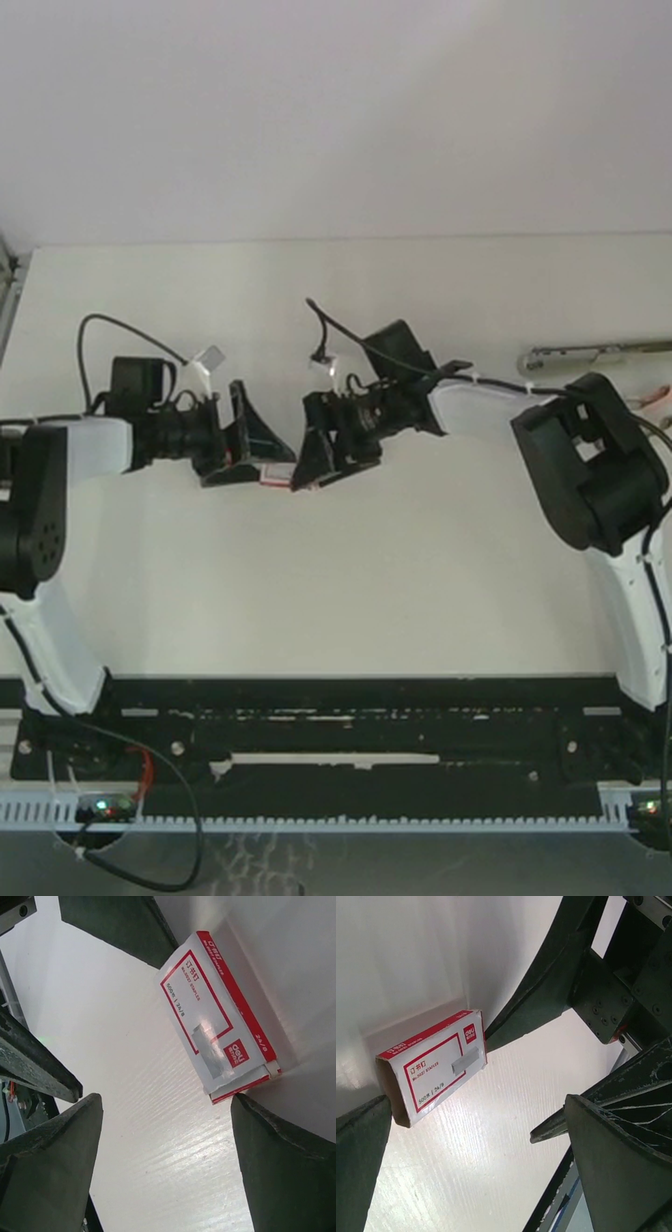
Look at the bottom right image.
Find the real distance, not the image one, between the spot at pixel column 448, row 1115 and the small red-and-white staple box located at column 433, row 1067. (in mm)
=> 49
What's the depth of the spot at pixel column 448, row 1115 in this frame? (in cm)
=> 19.5
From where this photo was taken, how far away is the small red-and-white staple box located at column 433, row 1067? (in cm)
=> 15.7
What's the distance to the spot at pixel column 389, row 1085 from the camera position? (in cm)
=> 14.3
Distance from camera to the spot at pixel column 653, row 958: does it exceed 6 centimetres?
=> yes
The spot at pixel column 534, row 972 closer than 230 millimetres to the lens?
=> yes
